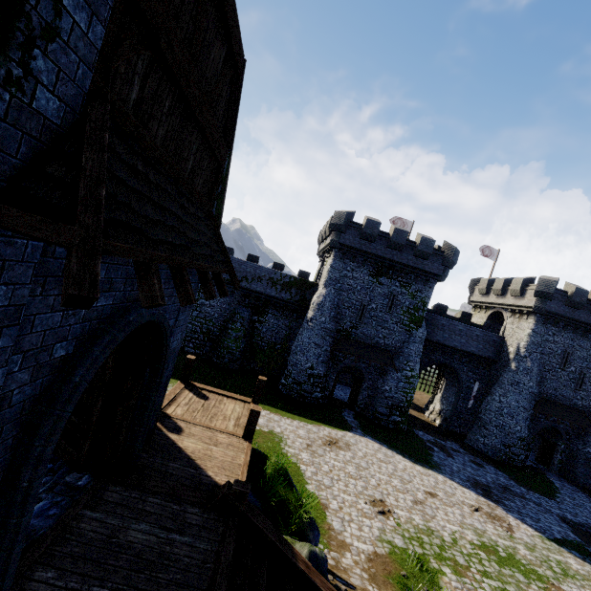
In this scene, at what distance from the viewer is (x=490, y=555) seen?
14.1 metres

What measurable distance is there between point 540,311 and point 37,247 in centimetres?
3572

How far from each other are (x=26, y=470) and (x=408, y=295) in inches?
1112

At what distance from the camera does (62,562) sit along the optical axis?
453cm

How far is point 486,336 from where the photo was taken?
31459 millimetres

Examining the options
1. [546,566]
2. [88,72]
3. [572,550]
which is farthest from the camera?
[572,550]

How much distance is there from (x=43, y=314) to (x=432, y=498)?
20.8 metres

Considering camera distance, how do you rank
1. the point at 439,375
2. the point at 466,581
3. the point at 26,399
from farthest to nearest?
the point at 439,375 > the point at 466,581 > the point at 26,399

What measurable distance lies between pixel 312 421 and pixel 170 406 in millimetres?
14723

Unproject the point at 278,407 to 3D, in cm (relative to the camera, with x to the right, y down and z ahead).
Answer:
(-126, 851, 2319)

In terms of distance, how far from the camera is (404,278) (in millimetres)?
27791

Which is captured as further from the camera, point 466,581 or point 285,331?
point 285,331

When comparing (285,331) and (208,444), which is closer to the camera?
(208,444)

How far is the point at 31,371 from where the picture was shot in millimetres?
2998

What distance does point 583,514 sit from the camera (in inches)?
879

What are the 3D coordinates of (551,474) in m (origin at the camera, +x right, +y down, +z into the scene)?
(23.59, 16.54, 28.49)

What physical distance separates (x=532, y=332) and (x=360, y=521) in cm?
2549

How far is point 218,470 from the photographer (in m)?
7.62

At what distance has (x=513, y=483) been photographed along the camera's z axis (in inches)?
936

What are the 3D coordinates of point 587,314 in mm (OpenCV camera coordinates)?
(26868, 1721, 28395)

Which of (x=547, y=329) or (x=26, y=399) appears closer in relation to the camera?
(x=26, y=399)

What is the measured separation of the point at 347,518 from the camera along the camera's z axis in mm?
13449

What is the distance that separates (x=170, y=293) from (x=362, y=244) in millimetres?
23086
